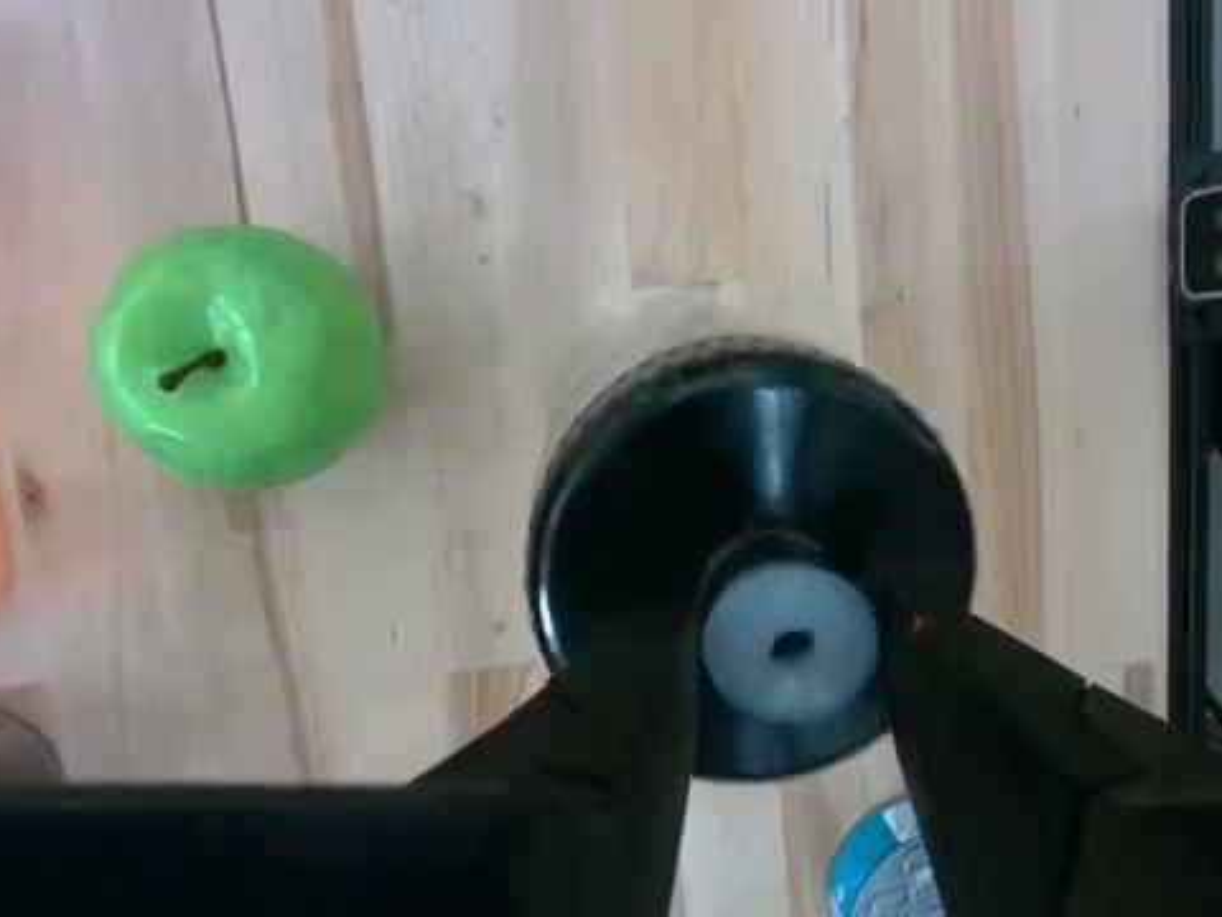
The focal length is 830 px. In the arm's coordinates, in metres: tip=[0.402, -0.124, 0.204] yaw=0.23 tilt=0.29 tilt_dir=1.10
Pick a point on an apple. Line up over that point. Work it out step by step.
Apple: at (235, 332)
Going straight down, the gripper lands at: (795, 609)
Gap right in the picture ≈ -0.120 m
Gap up in the picture ≈ 0.041 m
Picture right, in the arm's axes = (cos(yaw), sin(yaw)) = (cos(0.23), sin(0.23)) = (0.974, 0.228)
Picture up, in the arm's axes = (-sin(yaw), cos(yaw)) = (-0.228, 0.974)
Move = gap right * picture right + gap up * picture up = -0.120 * (0.974, 0.228) + 0.041 * (-0.228, 0.974) = (-0.126, 0.013) m
Target = tip + move = (0.402, -0.124) + (-0.126, 0.013) = (0.276, -0.111) m
Distance to move = sqrt((-0.126)^2 + 0.013^2) = 0.127 m
Lined up before the move (within 0.02 m)? 0.127 >= 0.02, so no
